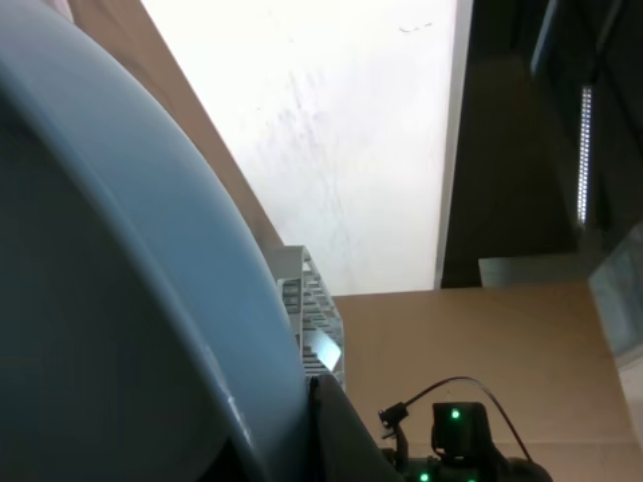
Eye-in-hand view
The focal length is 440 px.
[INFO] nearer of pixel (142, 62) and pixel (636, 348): pixel (142, 62)
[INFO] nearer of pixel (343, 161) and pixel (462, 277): pixel (343, 161)
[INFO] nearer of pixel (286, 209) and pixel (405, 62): pixel (405, 62)
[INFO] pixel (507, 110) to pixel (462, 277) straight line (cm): 150.3
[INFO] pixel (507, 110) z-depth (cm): 242.2
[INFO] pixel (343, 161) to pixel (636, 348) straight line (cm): 178.3
